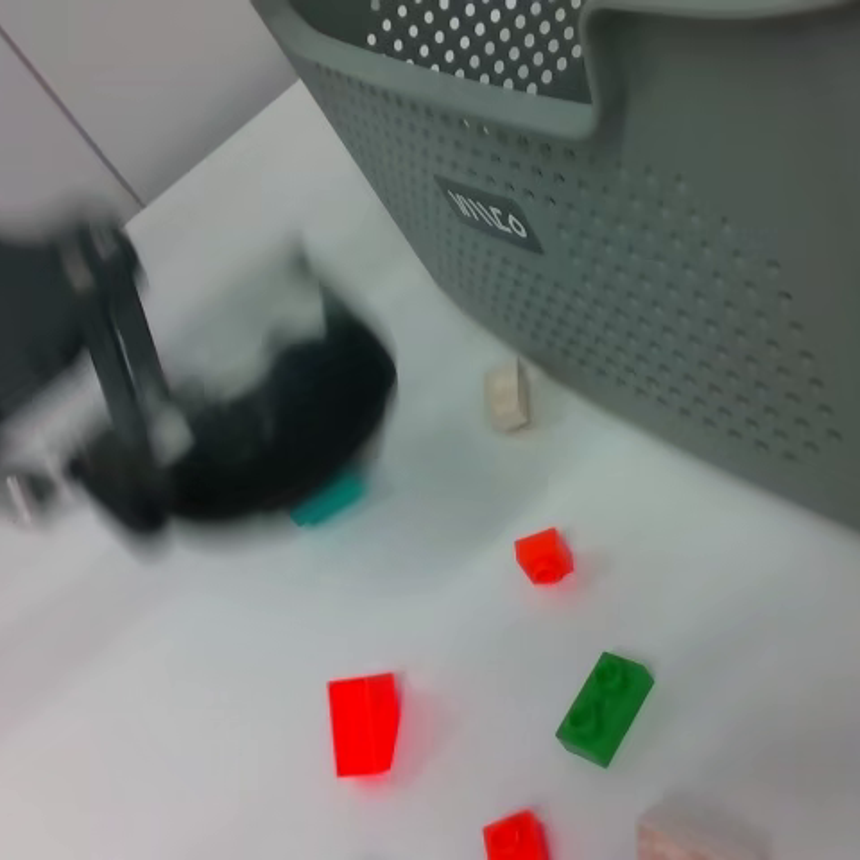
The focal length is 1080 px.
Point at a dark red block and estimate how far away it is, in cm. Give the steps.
Position in the image: (507, 834)
Edge pixels: (484, 834), (543, 834)
Span in the image = 543 - 484 = 59 px
Physical span ≈ 1.7 cm
Depth = focal length × physical span / span in the image = 1080 × 1.7 / 59 = 31.1 cm
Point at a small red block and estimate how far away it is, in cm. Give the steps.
Position in the image: (364, 703)
Edge pixels: (362, 678), (370, 774)
Span in the image = √((370 - 362)² + (774 - 678)²) = 96 px
Physical span ≈ 3.1 cm
Depth = focal length × physical span / span in the image = 1080 × 3.1 / 96 = 34.9 cm
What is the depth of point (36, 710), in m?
0.472
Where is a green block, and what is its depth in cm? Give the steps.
Position in the image: (606, 706)
Edge pixels: (579, 754), (631, 662)
Span in the image = √((631 - 579)² + (754 - 662)²) = 106 px
Physical span ≈ 3.3 cm
Depth = focal length × physical span / span in the image = 1080 × 3.3 / 106 = 33.6 cm
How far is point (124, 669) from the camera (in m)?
0.463
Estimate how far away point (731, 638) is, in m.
0.338
